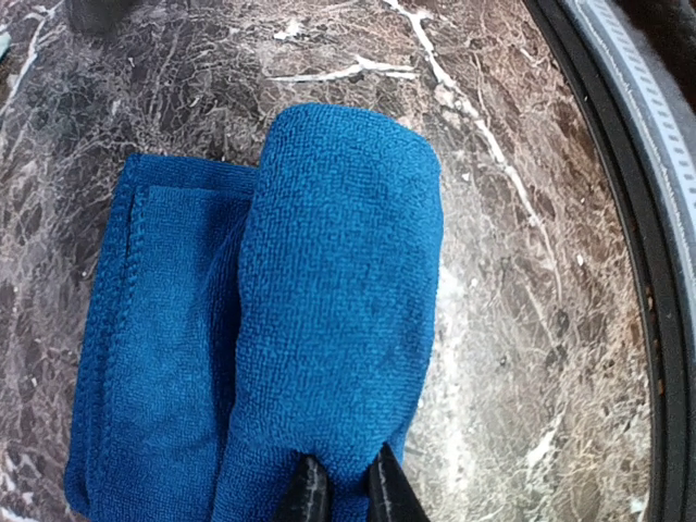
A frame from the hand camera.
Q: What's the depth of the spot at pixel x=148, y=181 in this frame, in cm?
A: around 12.7 centimetres
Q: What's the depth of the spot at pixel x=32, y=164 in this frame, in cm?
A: around 13.1 centimetres
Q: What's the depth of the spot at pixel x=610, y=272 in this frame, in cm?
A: around 15.7 centimetres
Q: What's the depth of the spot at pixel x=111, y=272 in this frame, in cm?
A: around 11.5 centimetres
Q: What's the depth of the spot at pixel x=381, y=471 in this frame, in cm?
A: around 7.2 centimetres
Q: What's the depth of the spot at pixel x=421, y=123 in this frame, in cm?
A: around 16.0 centimetres
